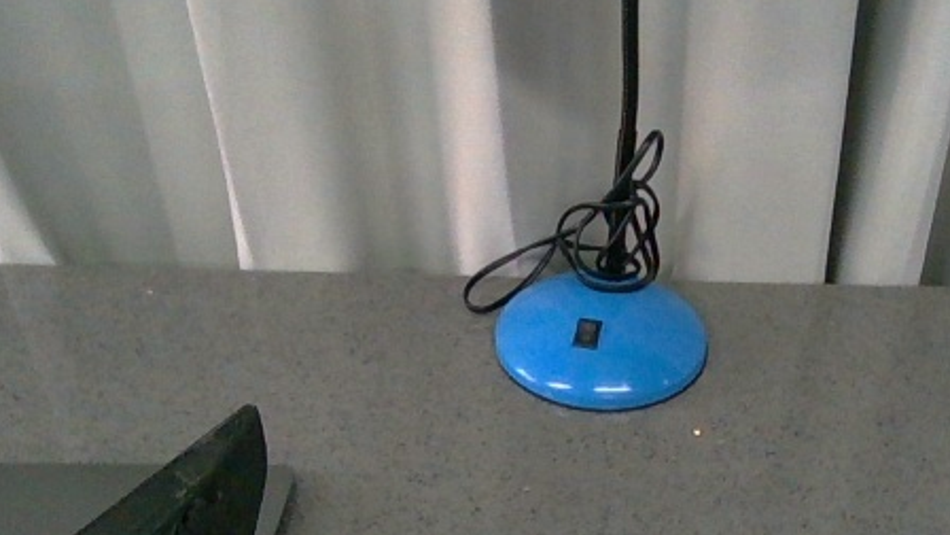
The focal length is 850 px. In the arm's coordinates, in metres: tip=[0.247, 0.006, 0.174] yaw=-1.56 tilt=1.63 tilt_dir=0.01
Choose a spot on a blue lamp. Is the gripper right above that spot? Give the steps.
Blue lamp: pixel (607, 332)
Where the gripper would land: below the image
Error right in the image ≈ 0.034 m
Error up in the image ≈ 0.366 m
Image right, in the arm's axes = (cos(yaw), sin(yaw)) = (cos(-1.56), sin(-1.56)) = (0.011, -1.000)
Image up, in the arm's axes = (-sin(yaw), cos(yaw)) = (1.000, 0.011)
Move = error right * image right + error up * image up = 0.034 * (0.011, -1.000) + 0.366 * (1.000, 0.011) = (0.366, -0.030) m
New position = tip + move = (0.247, 0.006) + (0.366, -0.030) = (0.613, -0.024) m
Distance to move = sqrt(0.366^2 + (-0.030)^2) = 0.367 m
Lined up (within 0.02 m)? 0.367 >= 0.02, so no
